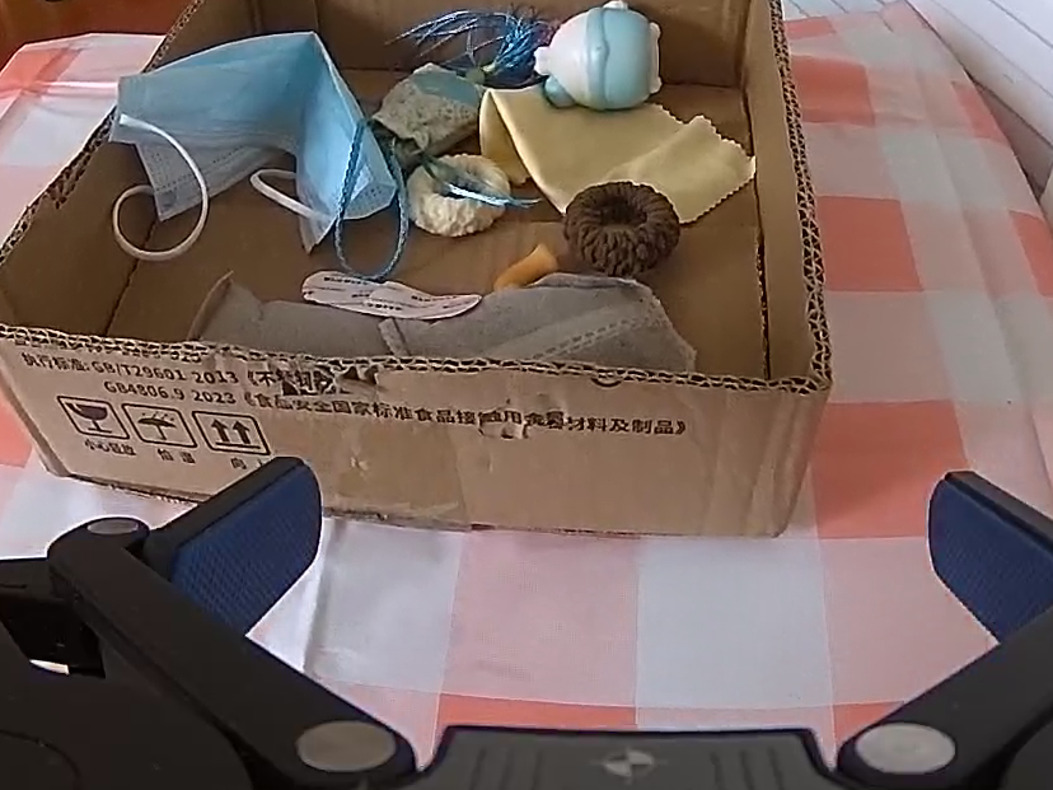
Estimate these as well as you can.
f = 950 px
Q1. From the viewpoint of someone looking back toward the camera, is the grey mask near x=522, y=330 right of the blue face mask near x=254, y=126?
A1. no

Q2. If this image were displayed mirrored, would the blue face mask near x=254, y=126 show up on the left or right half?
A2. right

